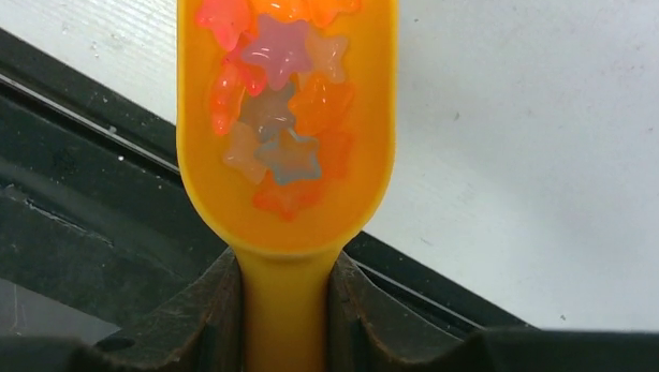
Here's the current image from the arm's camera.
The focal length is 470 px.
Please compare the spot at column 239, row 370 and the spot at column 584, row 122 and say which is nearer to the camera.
spot at column 239, row 370
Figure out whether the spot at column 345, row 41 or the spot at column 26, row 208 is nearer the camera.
spot at column 345, row 41
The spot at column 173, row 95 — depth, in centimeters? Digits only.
25.6
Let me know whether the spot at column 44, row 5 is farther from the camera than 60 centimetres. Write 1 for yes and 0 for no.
0
